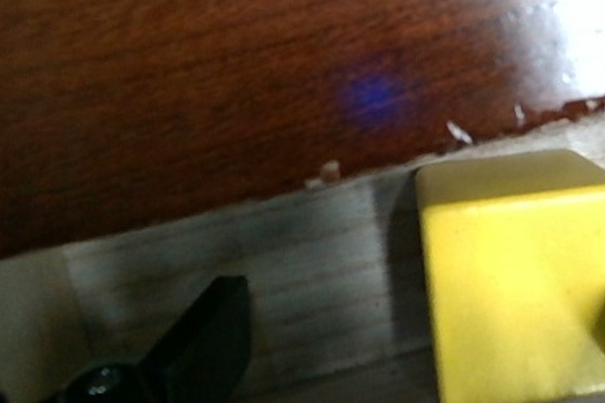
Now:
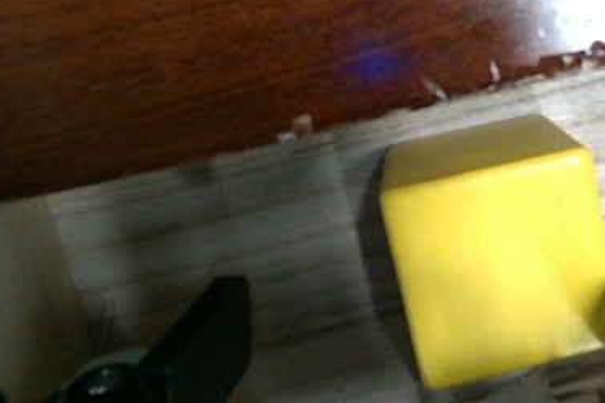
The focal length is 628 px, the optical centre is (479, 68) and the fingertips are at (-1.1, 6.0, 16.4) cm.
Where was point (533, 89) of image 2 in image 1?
[557, 133]
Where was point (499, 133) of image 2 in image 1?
[535, 163]
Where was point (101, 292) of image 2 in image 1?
[112, 335]
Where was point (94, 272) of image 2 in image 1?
[106, 315]
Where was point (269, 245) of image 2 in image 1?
[284, 285]
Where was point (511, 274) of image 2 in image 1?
[544, 302]
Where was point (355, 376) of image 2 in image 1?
out of view
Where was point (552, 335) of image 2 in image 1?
[577, 370]
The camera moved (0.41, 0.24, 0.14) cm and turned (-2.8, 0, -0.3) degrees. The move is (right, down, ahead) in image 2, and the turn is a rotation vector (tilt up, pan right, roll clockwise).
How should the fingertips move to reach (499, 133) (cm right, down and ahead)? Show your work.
Same point in image 1: (535, 163)
Lens distortion: too large to triangulate
Depth ≈ 17.4 cm
Right of the camera = (x - centre x) × depth / focal length = (499 - 479) × 17.4 / 628 = 0.6 cm
Down from the camera = (y - centre y) × depth / focal length = (133 - 68) × 17.4 / 628 = 1.8 cm
From the fingertips = (right, down, depth) - fingertips = (0.6, 1.8, 17.4) - (-1.1, 6.0, 16.4) = (1.7, -4.2, 1.0) cm
If I closed now, would that point be between the fingertips? no
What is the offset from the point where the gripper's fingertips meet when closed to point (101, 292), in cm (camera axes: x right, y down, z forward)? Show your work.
Same point in image 1: (112, 335)
Lens distortion: small
Corrected for the turn = (112, 335) rotated by (2.8, 0, 0.3) degrees = (118, 298)
Parallax in x = 118 - 101 = 17 px
Pixels from centre = 118 - 479 = -361 px
Depth = (focal length × move right - pixels from centre × move ahead) / parallax = (628 × 0.41 - (-361) × 0.14) / 17 = (257.48 - (-50.54)) / 17 = 308.02 / 17 = 18.1 cm
Right of the camera ≈ -11.1 cm
Down from the camera ≈ 6.5 cm
From the fingertips = (right, down, depth) - fingertips = (-11.1, 6.5, 18.1) - (-1.1, 6.0, 16.4) = (-10.0, 0.5, 1.7) cm
If I closed now, would that point be between the fingertips? no
